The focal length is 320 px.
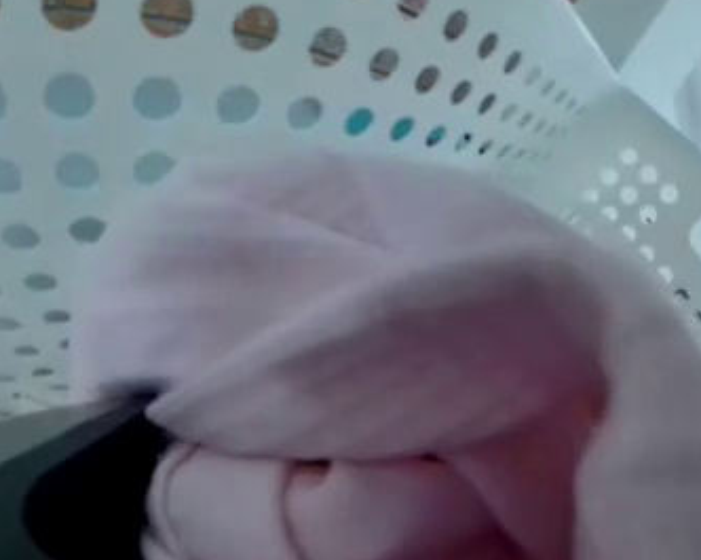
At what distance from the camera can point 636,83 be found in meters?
0.50

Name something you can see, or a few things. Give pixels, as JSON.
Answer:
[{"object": "pink garment", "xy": [412, 413]}]

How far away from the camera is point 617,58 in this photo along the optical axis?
0.44 m

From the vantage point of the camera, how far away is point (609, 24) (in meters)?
0.43

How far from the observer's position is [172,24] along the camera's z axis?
1.053 feet
